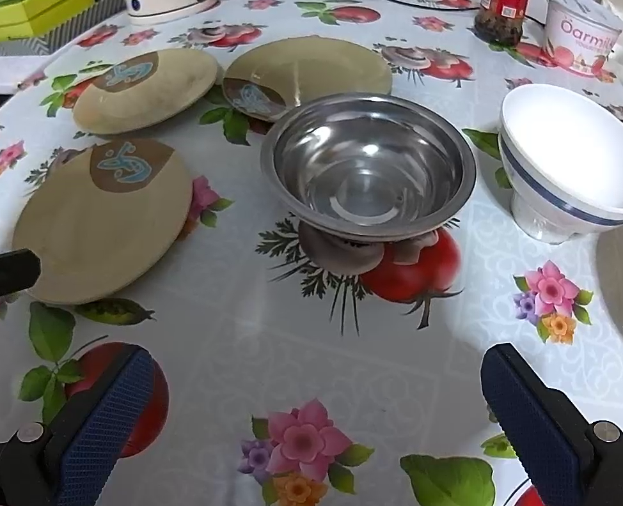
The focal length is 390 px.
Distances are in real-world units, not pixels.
Can you estimate how far the point at (x=40, y=4) is from the point at (x=86, y=140)? Use a full sentence.
=> The distance separating the point at (x=86, y=140) and the point at (x=40, y=4) is roughly 387 mm.
Which of the point at (x=86, y=140) and the point at (x=40, y=4) is at the greater distance from the camera? Use a full sentence.
=> Of the pair the point at (x=86, y=140) and the point at (x=40, y=4), the one farther out is the point at (x=40, y=4).
Quick one: depth of the point at (x=602, y=333)? Use a full sentence.
=> The camera depth at the point at (x=602, y=333) is 191 mm.
How far do you reckon the point at (x=360, y=232) is from the point at (x=608, y=314)? Use a full sentence.
=> The estimated distance from the point at (x=608, y=314) to the point at (x=360, y=232) is 174 mm.
